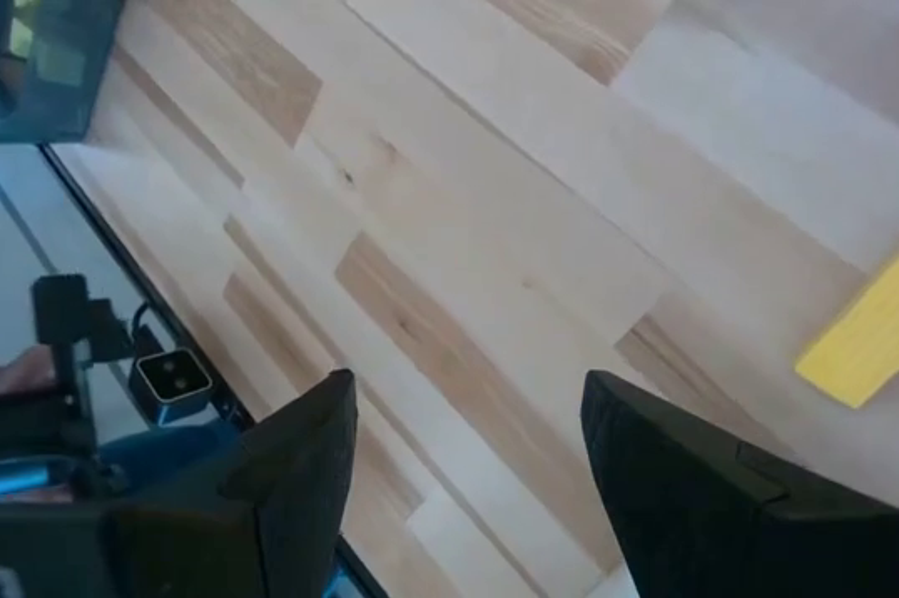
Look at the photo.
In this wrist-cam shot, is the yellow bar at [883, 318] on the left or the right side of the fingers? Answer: right
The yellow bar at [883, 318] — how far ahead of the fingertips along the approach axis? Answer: approx. 7.9 cm
